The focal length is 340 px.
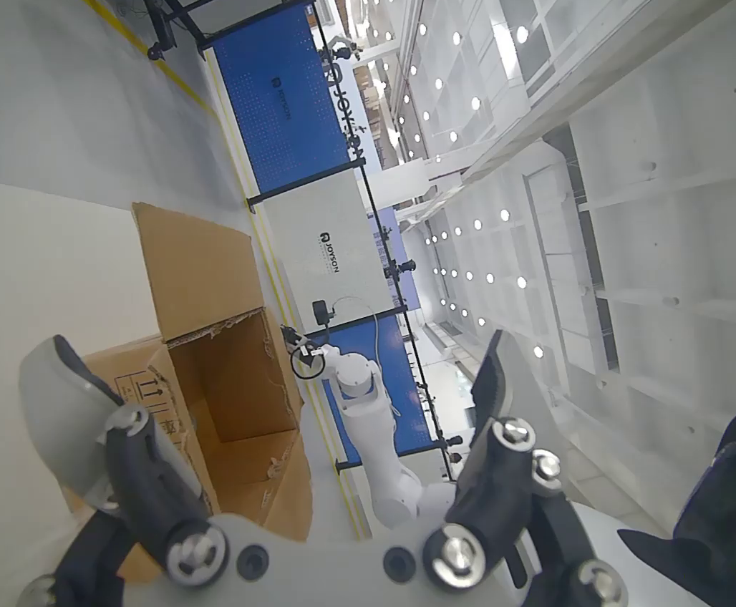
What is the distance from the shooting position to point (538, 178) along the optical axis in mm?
5542

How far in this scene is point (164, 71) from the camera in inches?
87.43

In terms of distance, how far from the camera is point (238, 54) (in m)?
3.058

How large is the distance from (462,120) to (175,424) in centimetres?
712.0

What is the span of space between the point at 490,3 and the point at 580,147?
7.638 ft

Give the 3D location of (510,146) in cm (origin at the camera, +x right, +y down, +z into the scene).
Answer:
(206.5, -227.7, 525.5)

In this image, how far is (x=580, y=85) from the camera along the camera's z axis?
4076 millimetres

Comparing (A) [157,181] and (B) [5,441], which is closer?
(B) [5,441]

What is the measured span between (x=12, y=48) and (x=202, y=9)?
7.499 ft

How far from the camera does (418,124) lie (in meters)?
6.856

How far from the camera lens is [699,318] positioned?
13.167 ft

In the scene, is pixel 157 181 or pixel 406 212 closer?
pixel 157 181

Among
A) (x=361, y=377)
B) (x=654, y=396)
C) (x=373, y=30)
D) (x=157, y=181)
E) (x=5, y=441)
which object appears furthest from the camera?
(x=373, y=30)

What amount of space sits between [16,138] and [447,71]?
6.621 meters

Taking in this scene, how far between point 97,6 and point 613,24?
4.501 m

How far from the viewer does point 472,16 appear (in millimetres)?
5152

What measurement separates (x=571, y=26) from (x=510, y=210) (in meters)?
2.664

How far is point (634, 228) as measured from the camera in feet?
14.702

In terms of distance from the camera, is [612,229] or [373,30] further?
[373,30]

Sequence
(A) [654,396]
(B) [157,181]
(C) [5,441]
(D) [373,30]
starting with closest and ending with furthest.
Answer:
(C) [5,441]
(B) [157,181]
(A) [654,396]
(D) [373,30]

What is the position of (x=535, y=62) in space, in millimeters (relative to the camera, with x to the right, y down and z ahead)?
(2205, -3175, 4744)

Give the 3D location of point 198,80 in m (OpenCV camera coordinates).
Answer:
(-1.452, -1.936, 2.836)

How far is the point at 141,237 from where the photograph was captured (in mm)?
265
